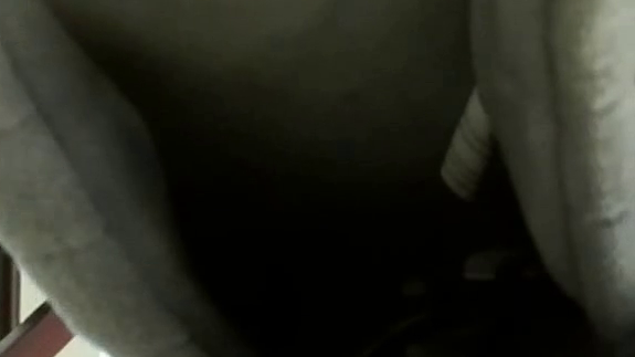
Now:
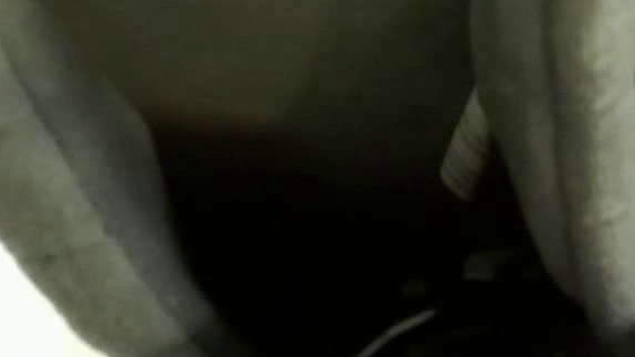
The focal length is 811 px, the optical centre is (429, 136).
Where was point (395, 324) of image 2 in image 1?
on the gripper
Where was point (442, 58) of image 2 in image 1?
moved
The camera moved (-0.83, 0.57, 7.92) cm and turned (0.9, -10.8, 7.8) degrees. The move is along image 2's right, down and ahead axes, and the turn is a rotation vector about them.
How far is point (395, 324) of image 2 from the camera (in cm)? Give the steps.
Match in image 1: it moves with the camera, so can't triangulate
Estimated depth ≈ 11.3 cm
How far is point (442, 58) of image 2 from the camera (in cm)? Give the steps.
Match in image 1: it moved, so can't triangulate
Estimated depth ≈ 12.4 cm
